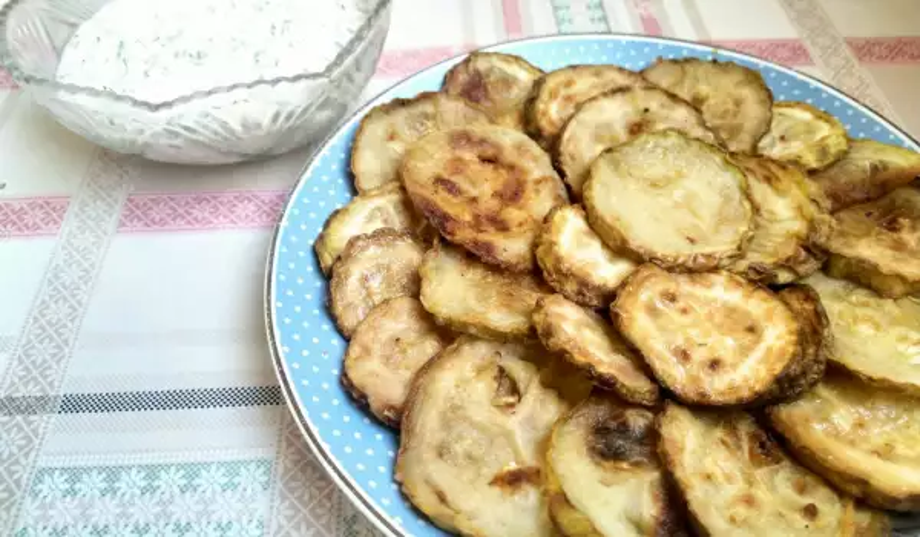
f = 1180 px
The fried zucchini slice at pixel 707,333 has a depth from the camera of 376 millimetres.
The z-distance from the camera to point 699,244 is 396 millimetres.
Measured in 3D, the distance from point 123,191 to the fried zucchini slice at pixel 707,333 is 272 millimetres.
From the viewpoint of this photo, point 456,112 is 470 millimetres away.
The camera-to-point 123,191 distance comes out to 517 millimetres.
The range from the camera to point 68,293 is 471 millimetres.
